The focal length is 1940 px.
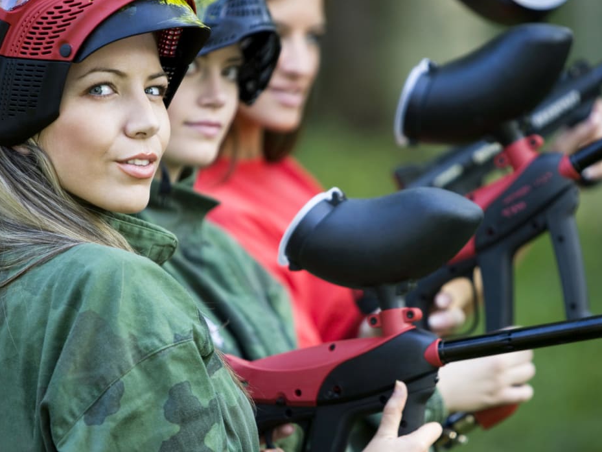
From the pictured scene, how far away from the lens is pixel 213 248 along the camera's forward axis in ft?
16.5

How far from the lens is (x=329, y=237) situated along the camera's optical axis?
3824mm

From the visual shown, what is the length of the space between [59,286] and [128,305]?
0.12 m

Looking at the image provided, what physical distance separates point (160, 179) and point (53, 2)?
155 centimetres

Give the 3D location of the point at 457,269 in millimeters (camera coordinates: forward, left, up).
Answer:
(5581, -451, -125)

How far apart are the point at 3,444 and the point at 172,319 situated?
0.33 metres

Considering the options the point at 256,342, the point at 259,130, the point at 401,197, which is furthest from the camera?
the point at 259,130

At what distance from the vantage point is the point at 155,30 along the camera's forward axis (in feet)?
11.2

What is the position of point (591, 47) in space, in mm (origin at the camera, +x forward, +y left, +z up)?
(17291, -2596, 1599)

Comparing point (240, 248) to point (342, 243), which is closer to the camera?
point (342, 243)

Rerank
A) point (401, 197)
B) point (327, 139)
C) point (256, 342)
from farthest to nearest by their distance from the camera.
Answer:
point (327, 139)
point (256, 342)
point (401, 197)

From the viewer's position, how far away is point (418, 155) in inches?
655

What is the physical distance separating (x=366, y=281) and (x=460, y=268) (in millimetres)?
1681

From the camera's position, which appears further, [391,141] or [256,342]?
[391,141]

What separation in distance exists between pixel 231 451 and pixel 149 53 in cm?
73

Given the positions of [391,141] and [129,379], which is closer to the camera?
[129,379]

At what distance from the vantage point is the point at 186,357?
9.89ft

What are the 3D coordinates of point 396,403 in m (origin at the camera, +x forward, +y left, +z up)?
(3.85, -0.19, -0.35)

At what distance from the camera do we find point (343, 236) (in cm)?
381

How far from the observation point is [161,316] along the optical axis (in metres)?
3.00

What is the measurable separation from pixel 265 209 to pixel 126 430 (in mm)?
3393

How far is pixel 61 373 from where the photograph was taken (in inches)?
113

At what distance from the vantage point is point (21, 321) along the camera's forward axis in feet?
9.97
